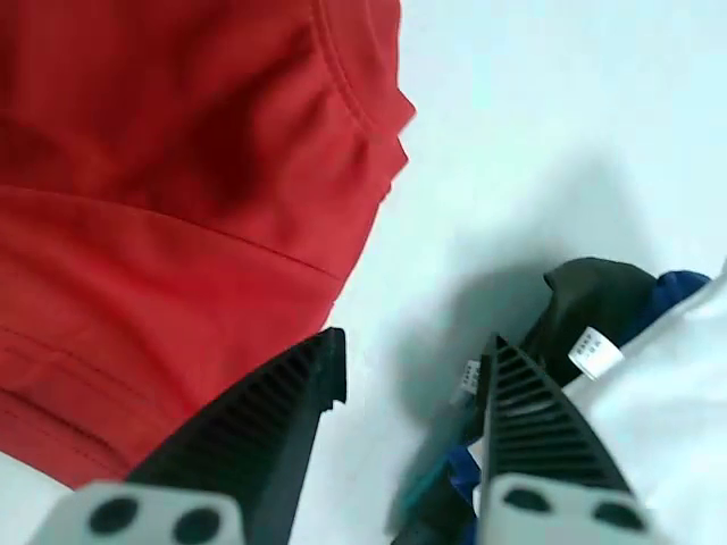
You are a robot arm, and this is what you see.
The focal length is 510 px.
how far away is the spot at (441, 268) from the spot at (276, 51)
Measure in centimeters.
about 11.3cm
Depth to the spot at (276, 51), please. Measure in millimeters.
about 202mm
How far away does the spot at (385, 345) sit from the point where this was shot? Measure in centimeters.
about 22.0cm
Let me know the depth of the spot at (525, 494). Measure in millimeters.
about 75mm
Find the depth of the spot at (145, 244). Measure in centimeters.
about 18.3cm
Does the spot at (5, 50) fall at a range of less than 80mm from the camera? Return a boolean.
false
